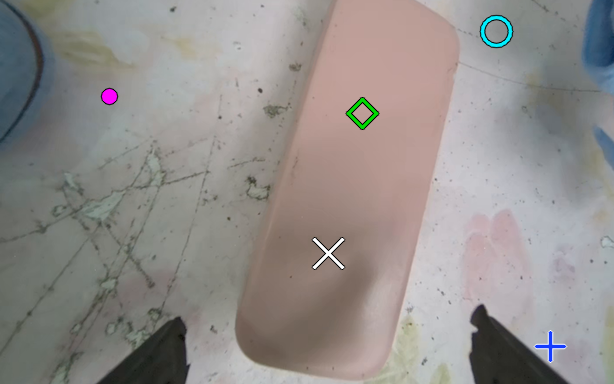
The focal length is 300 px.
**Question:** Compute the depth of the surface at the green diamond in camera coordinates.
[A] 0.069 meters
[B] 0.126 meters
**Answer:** [B] 0.126 meters

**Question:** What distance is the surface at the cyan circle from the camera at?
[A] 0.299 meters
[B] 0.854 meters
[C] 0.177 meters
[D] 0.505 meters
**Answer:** [C] 0.177 meters

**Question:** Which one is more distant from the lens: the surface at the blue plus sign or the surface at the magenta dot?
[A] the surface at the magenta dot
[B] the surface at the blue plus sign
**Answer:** [B] the surface at the blue plus sign

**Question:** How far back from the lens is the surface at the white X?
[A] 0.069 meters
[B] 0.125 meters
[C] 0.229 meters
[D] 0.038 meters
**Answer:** [B] 0.125 meters

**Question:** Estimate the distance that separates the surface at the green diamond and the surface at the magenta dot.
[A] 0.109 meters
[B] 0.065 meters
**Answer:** [A] 0.109 meters

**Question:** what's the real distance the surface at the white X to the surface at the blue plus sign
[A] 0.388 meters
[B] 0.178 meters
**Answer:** [B] 0.178 meters

